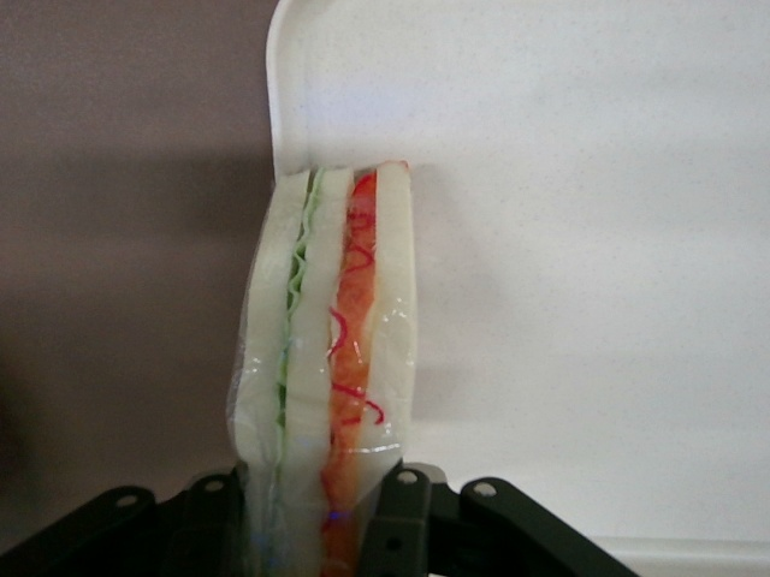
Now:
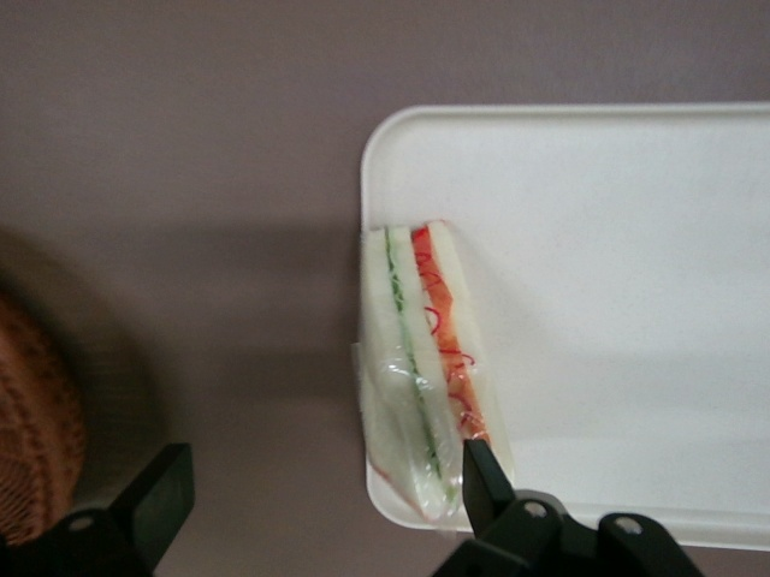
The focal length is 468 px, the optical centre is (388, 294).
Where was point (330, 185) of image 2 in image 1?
[221, 93]
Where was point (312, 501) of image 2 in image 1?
hidden
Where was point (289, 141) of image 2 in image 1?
[146, 14]
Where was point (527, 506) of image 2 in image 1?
on the gripper
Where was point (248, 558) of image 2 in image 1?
out of view
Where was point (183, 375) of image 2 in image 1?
[32, 387]
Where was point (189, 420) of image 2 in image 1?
[51, 446]
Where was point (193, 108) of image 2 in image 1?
out of view
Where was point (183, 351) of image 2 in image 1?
[26, 353]
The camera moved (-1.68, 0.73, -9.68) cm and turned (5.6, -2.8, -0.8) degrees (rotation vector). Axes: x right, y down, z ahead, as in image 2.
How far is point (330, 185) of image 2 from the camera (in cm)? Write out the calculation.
Match in image 1: (221, 93)
Lens distortion: small
Corrected for the turn = (221, 93) rotated by (-5.6, 2.8, 0.8) degrees = (254, 146)
Parallax in x = 254 - 330 = -76 px
Pixels from centre = 254 - 388 = -134 px
Depth = (focal length * move right - pixels from centre * move ahead) / parallax = (468 * (-1.68) - (-134) * (-9.68)) / (-76) = (-786.24 - 1297.12) / (-76) = -2083.36 / (-76) = 27.4 cm
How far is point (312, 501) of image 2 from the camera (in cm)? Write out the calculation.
Match in image 1: hidden, so can't triangulate
Depth ~ 33.3 cm
